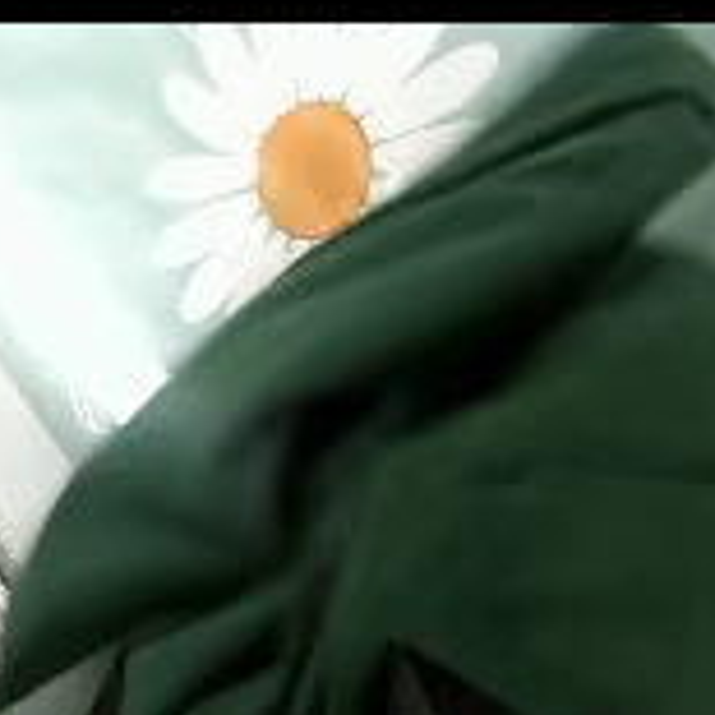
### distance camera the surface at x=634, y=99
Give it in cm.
That's 28.1 cm.

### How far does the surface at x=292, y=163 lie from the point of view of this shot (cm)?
Somewhere near 32.9 cm.

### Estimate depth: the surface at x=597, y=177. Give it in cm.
The surface at x=597, y=177 sits about 28.4 cm away.

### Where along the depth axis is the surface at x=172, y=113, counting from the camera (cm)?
That's 35.1 cm.

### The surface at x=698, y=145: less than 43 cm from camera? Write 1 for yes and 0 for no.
1

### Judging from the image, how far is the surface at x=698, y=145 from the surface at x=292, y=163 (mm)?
Around 115 mm, point to point.

